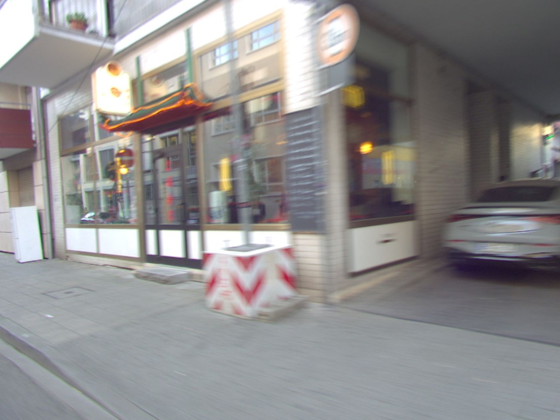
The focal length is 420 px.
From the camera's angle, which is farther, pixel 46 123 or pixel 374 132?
pixel 46 123

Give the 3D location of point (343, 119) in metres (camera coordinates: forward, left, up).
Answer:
(5.22, -0.81, 1.11)

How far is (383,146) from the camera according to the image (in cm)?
681

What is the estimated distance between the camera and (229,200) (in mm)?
7092

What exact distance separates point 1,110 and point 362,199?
1081 centimetres

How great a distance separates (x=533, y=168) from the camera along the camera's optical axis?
12.5 meters

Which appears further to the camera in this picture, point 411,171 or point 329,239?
point 411,171

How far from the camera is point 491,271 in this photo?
5.29 meters

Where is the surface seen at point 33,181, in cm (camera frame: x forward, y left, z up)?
(1367, 761, 85)

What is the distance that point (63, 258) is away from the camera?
1158 cm

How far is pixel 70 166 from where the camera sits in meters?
11.8

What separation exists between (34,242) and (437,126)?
36.2 ft

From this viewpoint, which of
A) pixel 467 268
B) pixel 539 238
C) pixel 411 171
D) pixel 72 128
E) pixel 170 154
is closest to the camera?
pixel 539 238

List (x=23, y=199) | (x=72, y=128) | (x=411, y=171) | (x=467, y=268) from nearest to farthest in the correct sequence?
(x=467, y=268), (x=411, y=171), (x=72, y=128), (x=23, y=199)

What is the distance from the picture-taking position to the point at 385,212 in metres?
6.77

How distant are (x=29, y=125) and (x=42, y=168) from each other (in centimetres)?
128

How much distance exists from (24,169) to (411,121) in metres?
12.9

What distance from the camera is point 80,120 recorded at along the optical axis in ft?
37.0

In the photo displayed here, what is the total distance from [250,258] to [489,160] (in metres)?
7.58

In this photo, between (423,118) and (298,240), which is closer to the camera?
(298,240)

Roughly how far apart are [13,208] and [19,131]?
3.77 meters

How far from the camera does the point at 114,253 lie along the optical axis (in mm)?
9500

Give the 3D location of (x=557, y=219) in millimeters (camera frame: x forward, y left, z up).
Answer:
(4882, -3434, -118)
